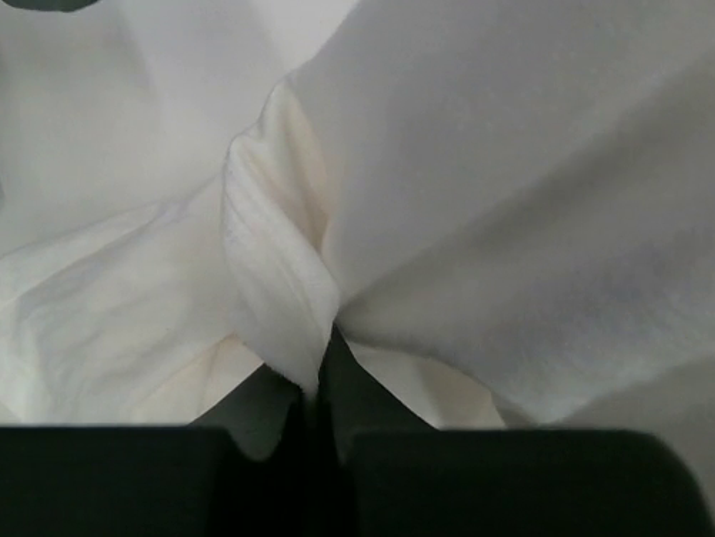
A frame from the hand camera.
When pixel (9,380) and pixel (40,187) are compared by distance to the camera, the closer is pixel (9,380).
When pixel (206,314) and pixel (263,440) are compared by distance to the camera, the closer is pixel (263,440).
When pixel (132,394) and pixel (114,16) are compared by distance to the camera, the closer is pixel (132,394).
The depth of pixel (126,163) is 12.3 inches.
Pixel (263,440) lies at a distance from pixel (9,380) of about 9.8 inches.
